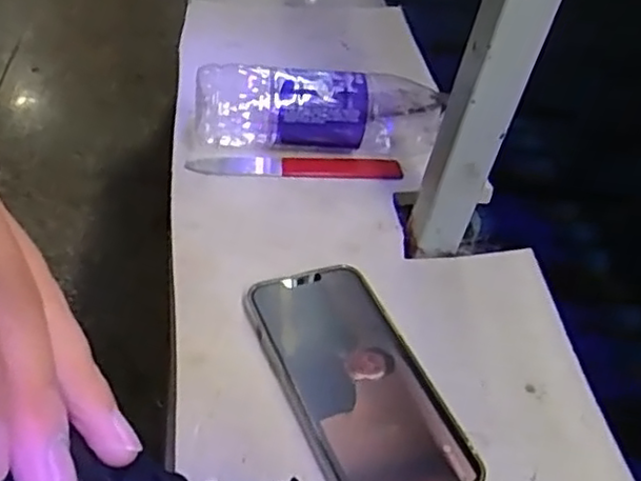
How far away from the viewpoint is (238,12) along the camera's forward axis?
29.33 inches

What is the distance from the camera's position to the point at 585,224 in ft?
2.21

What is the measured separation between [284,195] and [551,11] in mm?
224

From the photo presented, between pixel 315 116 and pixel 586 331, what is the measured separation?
276 mm

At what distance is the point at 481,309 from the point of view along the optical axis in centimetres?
46.4

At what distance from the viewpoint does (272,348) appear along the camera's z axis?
412 mm

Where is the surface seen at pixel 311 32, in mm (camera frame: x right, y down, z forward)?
(-11, -218, 720)

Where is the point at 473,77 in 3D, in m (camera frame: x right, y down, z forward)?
(0.088, -0.096, 0.416)

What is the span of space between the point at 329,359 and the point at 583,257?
1.054ft

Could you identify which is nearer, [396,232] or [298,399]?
[298,399]

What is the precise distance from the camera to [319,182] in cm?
54.0

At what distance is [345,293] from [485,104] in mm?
142

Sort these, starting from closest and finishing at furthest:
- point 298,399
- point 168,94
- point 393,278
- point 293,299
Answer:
point 298,399 < point 293,299 < point 393,278 < point 168,94

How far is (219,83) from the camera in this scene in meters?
0.53

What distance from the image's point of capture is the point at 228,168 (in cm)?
53.5

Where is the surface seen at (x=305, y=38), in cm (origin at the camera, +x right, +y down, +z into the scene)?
(-1.6, -20.8, 70.8)

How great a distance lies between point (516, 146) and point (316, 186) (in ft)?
1.05

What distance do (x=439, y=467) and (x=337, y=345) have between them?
0.09 meters

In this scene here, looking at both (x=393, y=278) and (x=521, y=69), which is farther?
(x=393, y=278)

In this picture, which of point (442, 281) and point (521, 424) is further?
point (442, 281)

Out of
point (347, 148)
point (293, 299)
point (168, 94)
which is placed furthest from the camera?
point (168, 94)

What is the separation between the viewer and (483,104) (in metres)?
0.41

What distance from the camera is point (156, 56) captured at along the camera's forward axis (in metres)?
2.10
